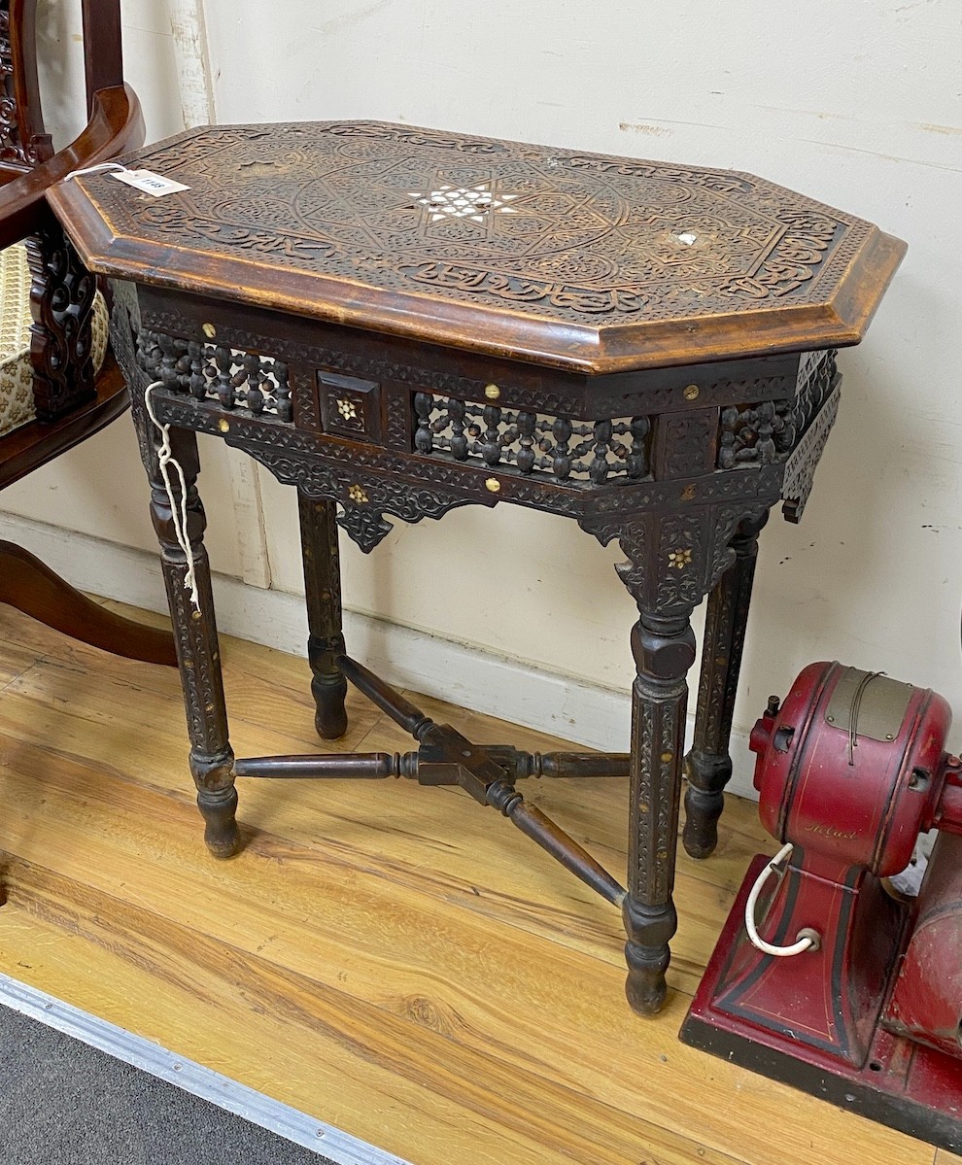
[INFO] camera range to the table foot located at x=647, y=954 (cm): 157
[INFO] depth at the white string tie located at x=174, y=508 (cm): 154
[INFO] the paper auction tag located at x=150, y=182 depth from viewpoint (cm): 145
